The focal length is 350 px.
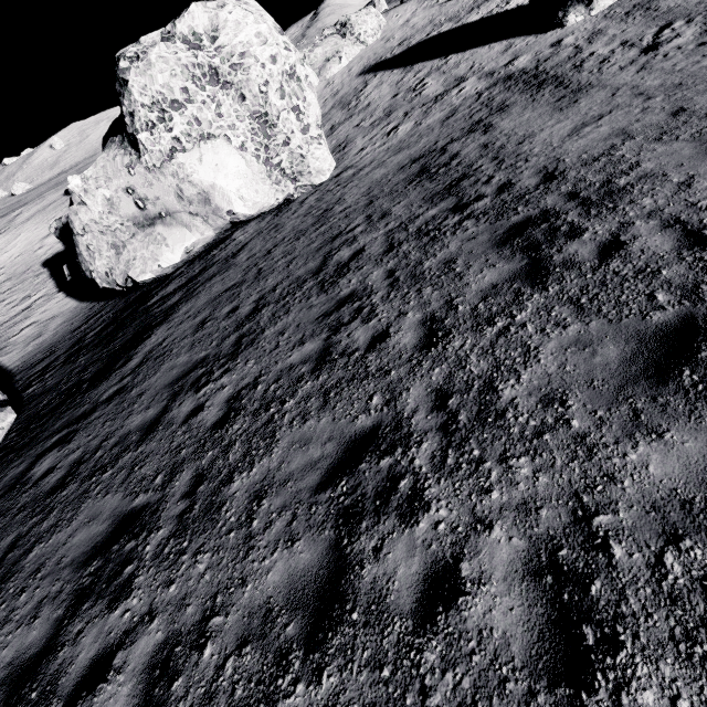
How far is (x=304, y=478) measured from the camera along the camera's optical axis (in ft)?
16.1

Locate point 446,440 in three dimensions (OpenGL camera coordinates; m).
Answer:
(1.17, -1.09, -4.45)

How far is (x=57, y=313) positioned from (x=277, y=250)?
2211cm

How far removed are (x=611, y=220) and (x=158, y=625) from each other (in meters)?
9.19

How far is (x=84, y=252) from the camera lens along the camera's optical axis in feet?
57.0

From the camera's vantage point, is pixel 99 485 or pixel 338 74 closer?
pixel 99 485

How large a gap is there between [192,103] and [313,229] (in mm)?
6617

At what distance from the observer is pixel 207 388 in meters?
7.87

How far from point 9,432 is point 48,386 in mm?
2454

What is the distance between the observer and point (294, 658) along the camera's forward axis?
3371mm

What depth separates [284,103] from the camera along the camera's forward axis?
46.0ft

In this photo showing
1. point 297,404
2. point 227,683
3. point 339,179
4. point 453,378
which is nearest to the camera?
point 227,683

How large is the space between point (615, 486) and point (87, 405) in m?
12.1

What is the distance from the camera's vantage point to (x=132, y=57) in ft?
41.5

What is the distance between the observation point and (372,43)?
105 feet

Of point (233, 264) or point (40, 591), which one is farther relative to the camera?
point (233, 264)

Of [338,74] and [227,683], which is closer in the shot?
[227,683]

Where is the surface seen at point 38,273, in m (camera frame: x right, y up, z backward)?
(-29.39, 7.46, -32.94)

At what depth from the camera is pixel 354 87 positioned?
27.3 m

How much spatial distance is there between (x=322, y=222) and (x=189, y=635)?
1217cm

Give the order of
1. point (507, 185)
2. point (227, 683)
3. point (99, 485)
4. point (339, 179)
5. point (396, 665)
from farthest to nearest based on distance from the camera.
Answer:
point (339, 179), point (507, 185), point (99, 485), point (227, 683), point (396, 665)

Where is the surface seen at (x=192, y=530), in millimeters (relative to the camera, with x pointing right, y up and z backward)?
(-2286, -2522, -5027)

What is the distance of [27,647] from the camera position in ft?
15.4
